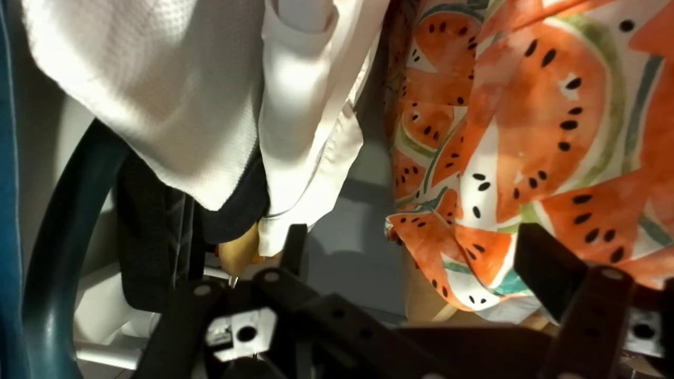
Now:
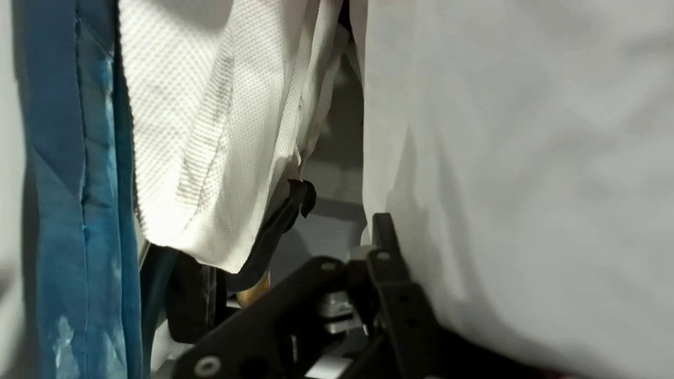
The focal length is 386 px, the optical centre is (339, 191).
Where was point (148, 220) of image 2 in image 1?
[38, 6]
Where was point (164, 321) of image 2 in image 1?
[116, 274]
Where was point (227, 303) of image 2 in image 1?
[205, 268]
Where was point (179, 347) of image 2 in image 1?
[141, 317]
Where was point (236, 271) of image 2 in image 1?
[215, 208]
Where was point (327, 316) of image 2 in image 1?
on the gripper
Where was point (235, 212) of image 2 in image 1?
[214, 101]
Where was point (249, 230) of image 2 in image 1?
[236, 149]
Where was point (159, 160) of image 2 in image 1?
out of view
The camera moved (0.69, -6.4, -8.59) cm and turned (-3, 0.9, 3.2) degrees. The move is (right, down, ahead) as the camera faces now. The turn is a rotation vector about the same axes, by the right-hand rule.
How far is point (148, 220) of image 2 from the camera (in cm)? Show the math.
In image 1: (38, 6)
Lens distortion: small
Without the rotation = (38, 6) rotated by (3, -0.9, -3.2) degrees = (9, -4)
Parallax in y = -4 - 220 = -224 px
Pixels from centre = -4 - 191 = -195 px
Depth = (focal length × move down - pixels from centre × move ahead) / parallax = (386 × (-6.4) - (-195) × (-8.59)) / (-224) = (-2470.4 - 1675.05) / (-224) = -4145.45 / (-224) = 18.5 cm
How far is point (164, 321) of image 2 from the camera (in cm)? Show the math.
In image 1: (116, 274)
Lens distortion: small
Without the rotation = (116, 274) rotated by (3, -0.9, -3.2) degrees = (115, 266)
Parallax in y = 266 - 321 = -55 px
Pixels from centre = 266 - 191 = 75 px
Depth = (focal length × move down - pixels from centre × move ahead) / parallax = (386 × (-6.4) - 75 × (-8.59)) / (-55) = (-2470.4 - (-644.25)) / (-55) = -1826.15 / (-55) = 33.2 cm
